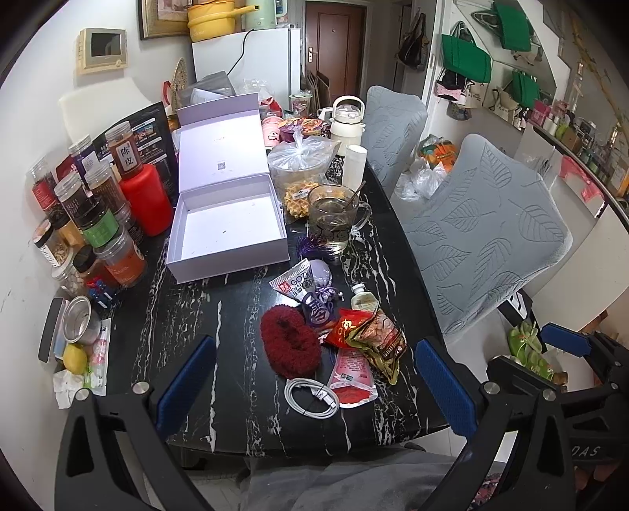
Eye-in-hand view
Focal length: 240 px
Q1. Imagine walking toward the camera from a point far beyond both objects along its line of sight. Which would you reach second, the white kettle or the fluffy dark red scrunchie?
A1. the fluffy dark red scrunchie

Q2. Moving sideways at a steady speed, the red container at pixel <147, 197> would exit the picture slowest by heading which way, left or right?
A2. right

